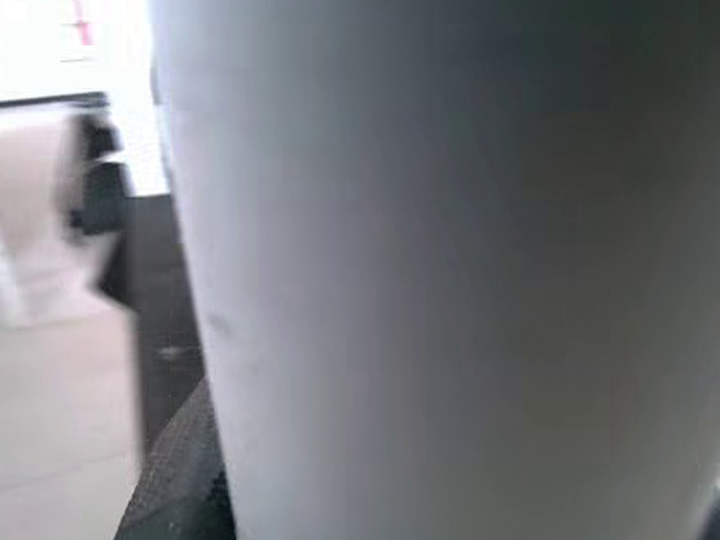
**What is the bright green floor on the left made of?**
The floor is pale, not green.

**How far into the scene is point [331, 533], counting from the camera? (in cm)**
It's about 6.3 cm away.

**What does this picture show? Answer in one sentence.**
A smooth grey surface fills most of the blurry view, with dark objects, a pale floor and a bright area behind it on the left.

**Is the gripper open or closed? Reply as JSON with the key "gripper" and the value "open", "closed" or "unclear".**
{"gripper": "unclear"}

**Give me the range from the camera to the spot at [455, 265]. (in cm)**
Its depth is about 4.7 cm.

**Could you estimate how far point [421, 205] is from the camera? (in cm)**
Point [421, 205] sits about 4.6 cm away.

